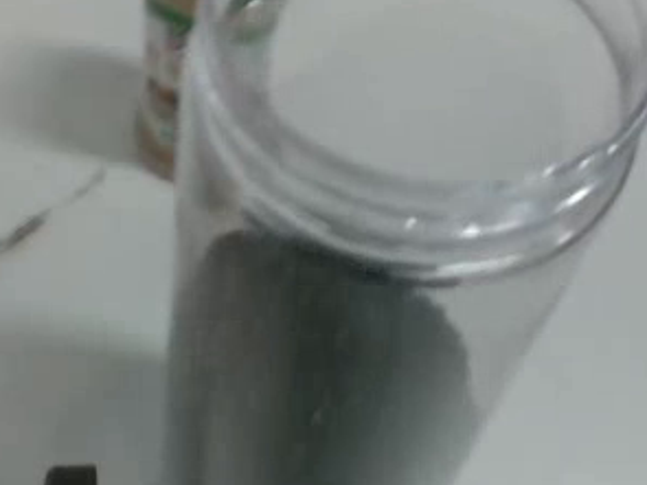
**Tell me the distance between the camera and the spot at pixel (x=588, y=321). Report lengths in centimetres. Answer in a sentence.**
In this image, the depth of the spot at pixel (x=588, y=321) is roughly 36.1 centimeters.

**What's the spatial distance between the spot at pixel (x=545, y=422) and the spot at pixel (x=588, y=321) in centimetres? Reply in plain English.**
Straight-line distance, the spot at pixel (x=545, y=422) to the spot at pixel (x=588, y=321): 3.3 centimeters.

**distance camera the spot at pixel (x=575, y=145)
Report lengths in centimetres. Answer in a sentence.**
The z-distance from the camera to the spot at pixel (x=575, y=145) is 17.0 centimeters.

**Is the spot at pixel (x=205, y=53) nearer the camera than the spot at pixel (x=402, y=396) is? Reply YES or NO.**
YES

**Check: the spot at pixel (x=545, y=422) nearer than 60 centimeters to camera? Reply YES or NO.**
YES

